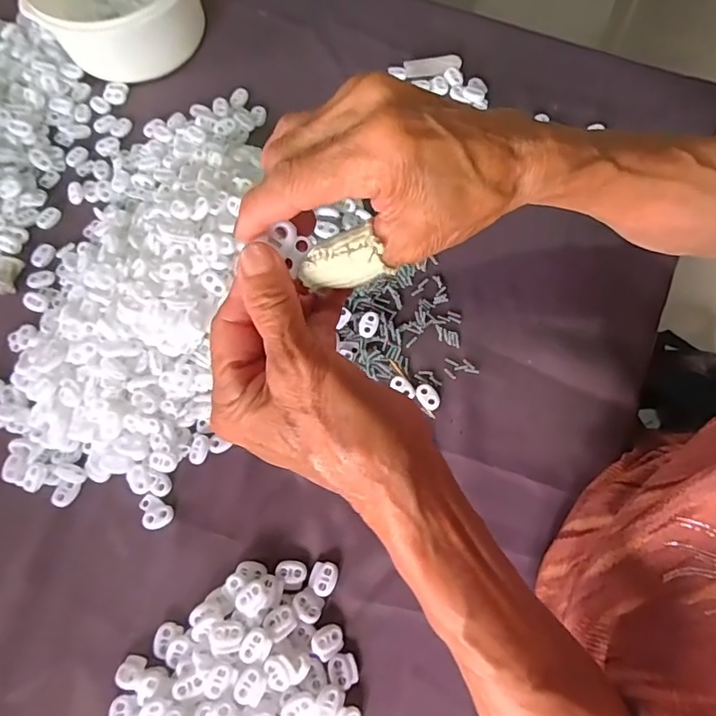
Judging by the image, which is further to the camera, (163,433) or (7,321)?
(7,321)

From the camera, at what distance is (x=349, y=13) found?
563 mm

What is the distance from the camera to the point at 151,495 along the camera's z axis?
0.413 m

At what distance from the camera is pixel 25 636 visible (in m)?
0.398

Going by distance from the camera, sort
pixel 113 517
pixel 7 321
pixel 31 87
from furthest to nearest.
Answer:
pixel 31 87
pixel 7 321
pixel 113 517

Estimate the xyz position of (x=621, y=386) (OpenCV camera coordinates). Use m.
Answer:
(0.218, 0.023, 0.418)

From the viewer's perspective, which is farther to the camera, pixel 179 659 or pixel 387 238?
pixel 179 659

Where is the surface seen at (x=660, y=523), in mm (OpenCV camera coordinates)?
(168, 91, 280)

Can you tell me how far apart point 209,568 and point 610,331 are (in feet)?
1.210

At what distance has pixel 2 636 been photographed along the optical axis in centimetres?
40.1

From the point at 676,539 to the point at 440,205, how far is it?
226mm

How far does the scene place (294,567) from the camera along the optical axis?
39.0 cm

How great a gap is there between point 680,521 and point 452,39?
0.501m

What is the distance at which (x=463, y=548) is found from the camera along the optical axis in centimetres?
22.3

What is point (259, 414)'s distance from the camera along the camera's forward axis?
20.9 cm

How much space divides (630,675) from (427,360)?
0.822 feet

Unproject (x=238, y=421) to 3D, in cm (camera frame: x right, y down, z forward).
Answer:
(-4.7, 2.5, 21.3)

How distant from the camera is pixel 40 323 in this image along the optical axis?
1.527 ft

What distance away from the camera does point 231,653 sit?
0.363 meters

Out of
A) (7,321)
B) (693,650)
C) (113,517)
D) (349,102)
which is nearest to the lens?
(349,102)

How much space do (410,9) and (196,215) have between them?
0.342 metres

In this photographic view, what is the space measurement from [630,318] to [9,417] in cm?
50.9
